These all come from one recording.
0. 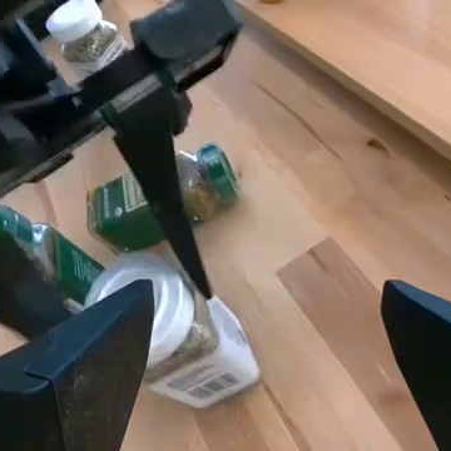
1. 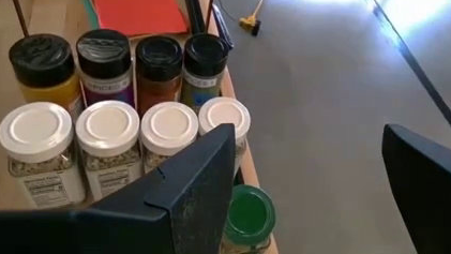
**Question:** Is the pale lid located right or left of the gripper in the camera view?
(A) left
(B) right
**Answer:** (A) left

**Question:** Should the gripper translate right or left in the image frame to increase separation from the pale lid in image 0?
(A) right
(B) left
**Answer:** (A) right

